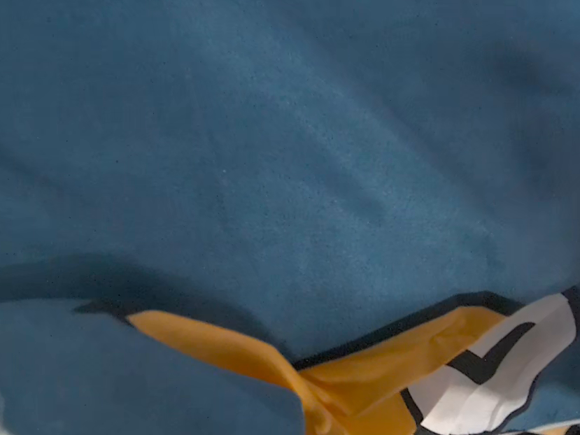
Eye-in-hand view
lens-to-pixel (478, 89) distance = 6.9 in.
pixel (320, 265) depth (from camera) = 6.1 in.
pixel (501, 246) depth estimate = 6.9 in.
distance from camera to pixel (232, 105) = 5.9 in.
pixel (292, 139) range from camera = 6.0 in.
depth of pixel (249, 191) = 5.8 in.
